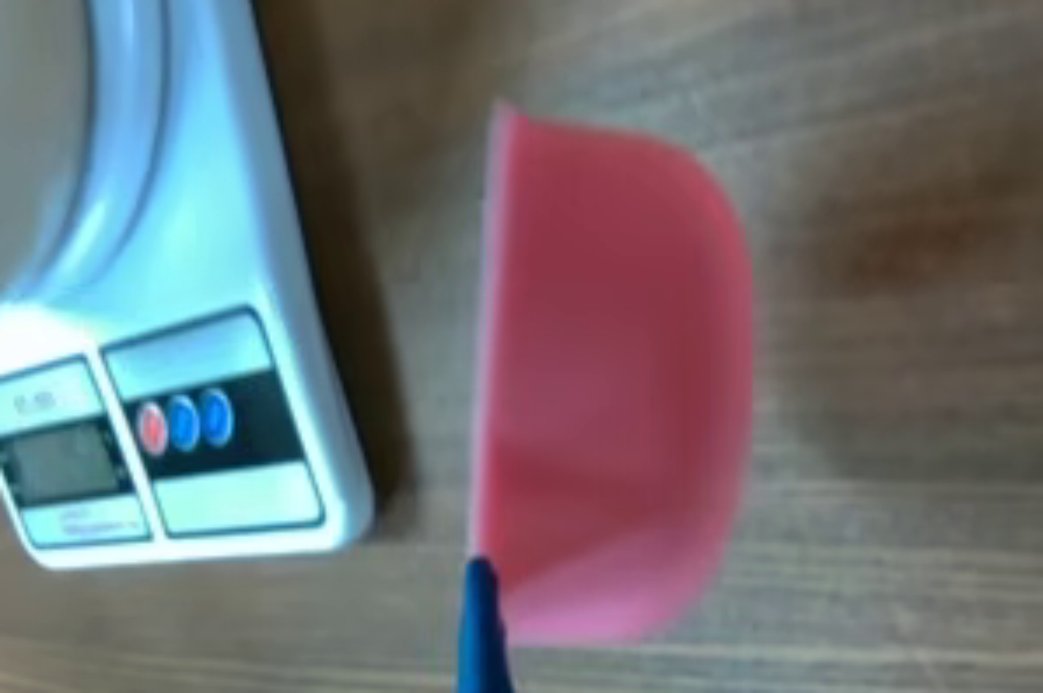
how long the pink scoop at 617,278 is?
close to 63 mm
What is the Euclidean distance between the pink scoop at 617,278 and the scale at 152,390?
My estimate is 195 mm.
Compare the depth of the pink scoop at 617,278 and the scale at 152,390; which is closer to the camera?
Looks like the pink scoop.
